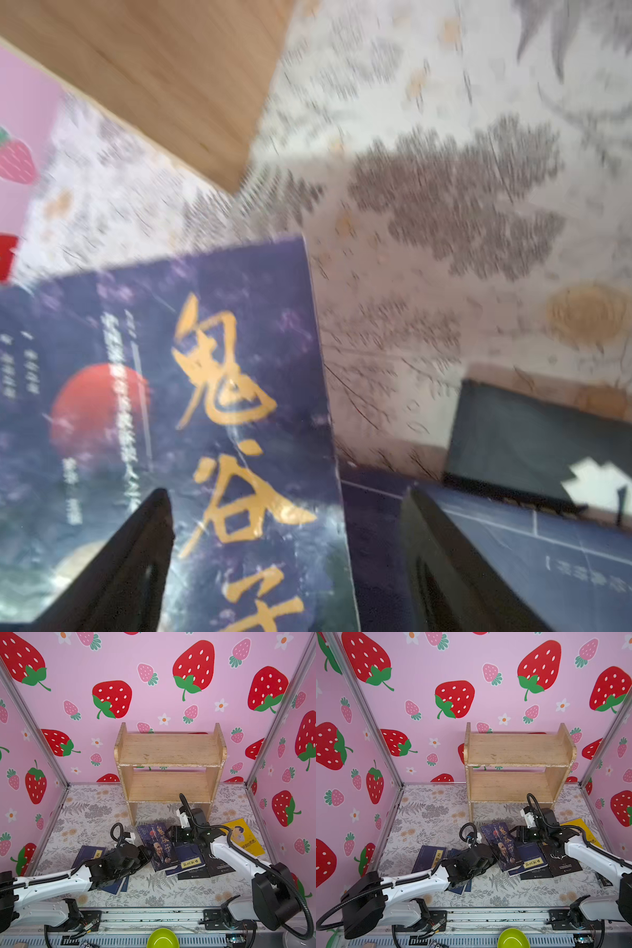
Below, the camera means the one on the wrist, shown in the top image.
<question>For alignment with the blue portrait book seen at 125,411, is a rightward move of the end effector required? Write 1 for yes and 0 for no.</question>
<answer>0</answer>
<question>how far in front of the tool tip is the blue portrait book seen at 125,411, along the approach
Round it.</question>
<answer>0.04 metres</answer>
